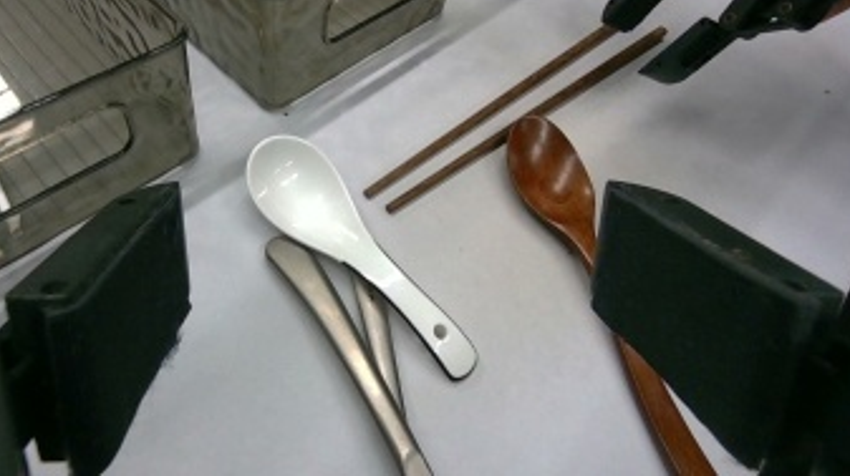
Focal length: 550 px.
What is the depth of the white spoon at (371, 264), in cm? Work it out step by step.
Real size ≈ 13.4 cm
Edge pixels: (255, 147), (472, 365)
Size in pixels = sqrt((472 - 255)^2 + (365 - 147)^2) = 308 px
Depth = focal length * real size / size in pixels = 550 * 13.4 / 308 = 23.9 cm
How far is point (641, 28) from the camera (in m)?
0.38
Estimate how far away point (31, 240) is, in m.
0.23
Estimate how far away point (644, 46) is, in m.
0.36
